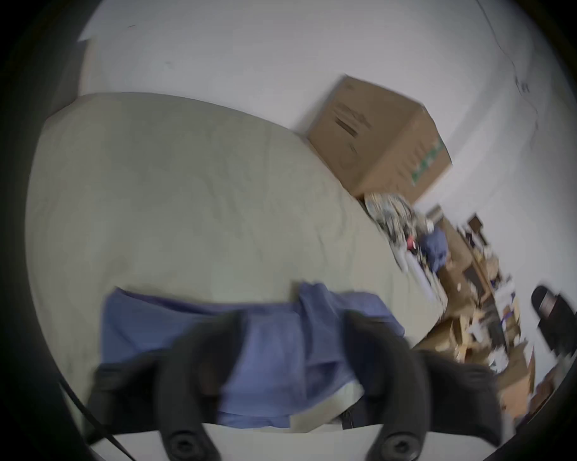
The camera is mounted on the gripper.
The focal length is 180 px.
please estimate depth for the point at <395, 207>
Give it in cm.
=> Roughly 70.7 centimeters
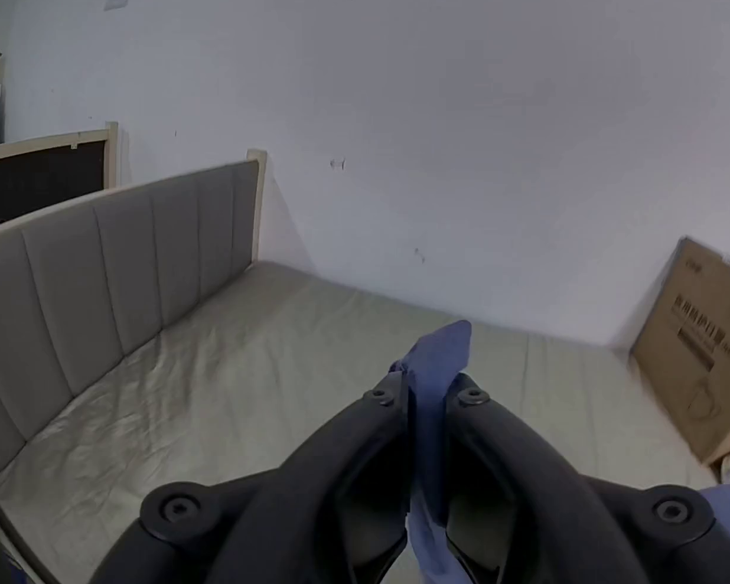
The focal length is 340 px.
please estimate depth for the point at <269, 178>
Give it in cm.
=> Roughly 110.0 centimeters
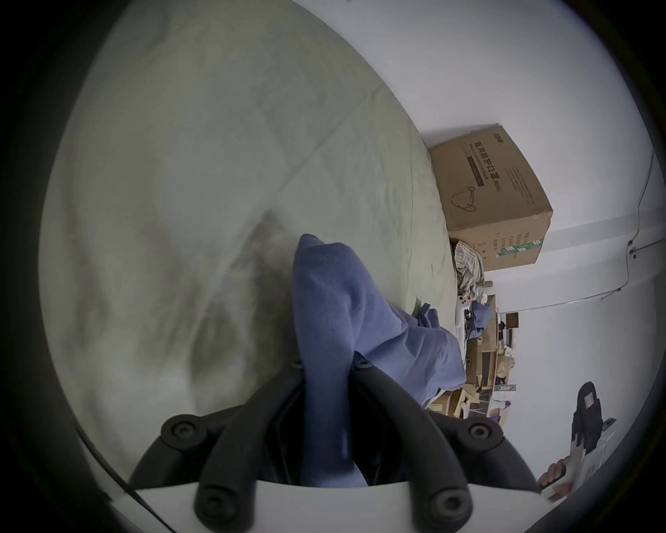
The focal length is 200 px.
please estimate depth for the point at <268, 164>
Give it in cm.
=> Roughly 13.6 centimeters
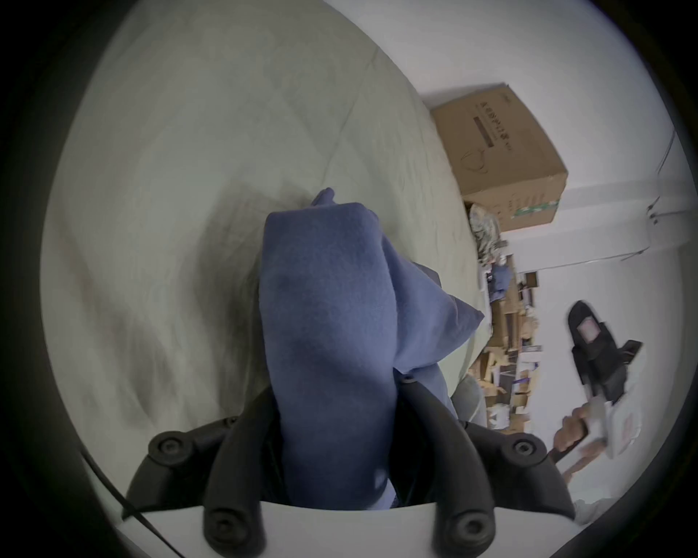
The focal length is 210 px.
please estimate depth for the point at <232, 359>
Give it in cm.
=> Roughly 7.9 centimeters
